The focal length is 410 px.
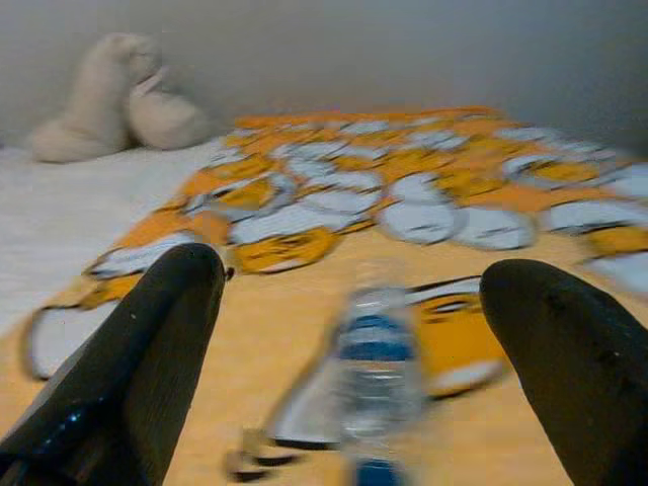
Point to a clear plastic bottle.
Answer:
(374, 366)

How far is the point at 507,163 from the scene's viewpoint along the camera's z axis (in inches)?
28.94

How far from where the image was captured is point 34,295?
46.8 centimetres

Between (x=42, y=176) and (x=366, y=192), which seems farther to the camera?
(x=42, y=176)

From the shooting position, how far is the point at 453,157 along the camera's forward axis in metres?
0.80

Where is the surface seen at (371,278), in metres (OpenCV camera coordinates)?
(0.049, 0.039, 0.422)

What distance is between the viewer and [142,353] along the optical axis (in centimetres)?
6.2

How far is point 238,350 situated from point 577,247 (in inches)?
14.49

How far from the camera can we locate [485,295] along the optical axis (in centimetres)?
10.4

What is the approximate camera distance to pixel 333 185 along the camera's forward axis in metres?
0.70

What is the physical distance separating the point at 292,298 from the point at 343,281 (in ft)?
0.18

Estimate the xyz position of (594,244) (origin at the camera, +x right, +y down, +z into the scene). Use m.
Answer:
(0.293, 0.004, 0.444)

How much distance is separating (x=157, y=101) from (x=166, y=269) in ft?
3.80

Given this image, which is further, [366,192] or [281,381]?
[366,192]

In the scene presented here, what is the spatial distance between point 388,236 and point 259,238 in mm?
164

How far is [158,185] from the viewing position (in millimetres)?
821

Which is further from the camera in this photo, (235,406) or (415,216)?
(415,216)

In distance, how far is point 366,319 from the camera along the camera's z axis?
0.28m
